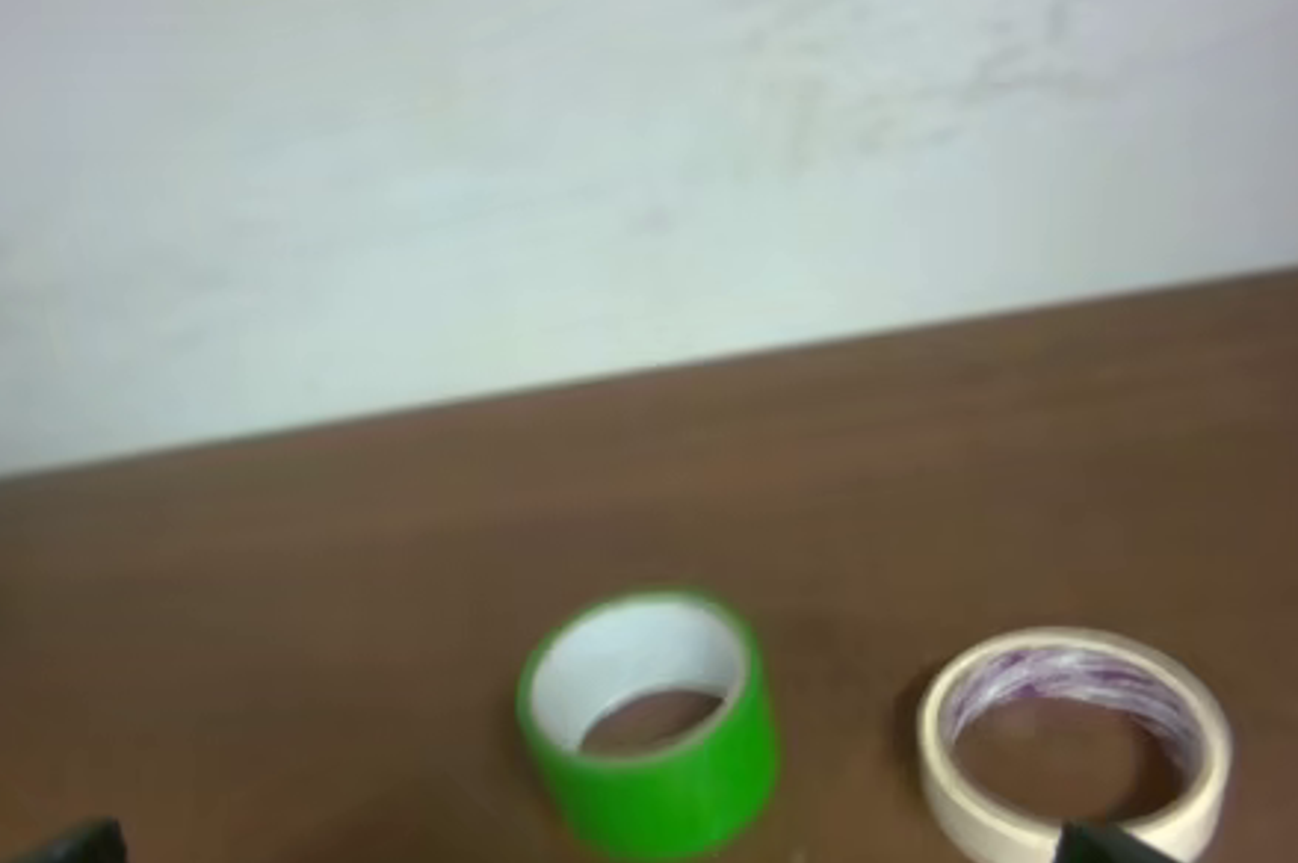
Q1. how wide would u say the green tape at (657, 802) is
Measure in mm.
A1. 81 mm

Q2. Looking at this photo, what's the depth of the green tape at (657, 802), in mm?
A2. 321 mm

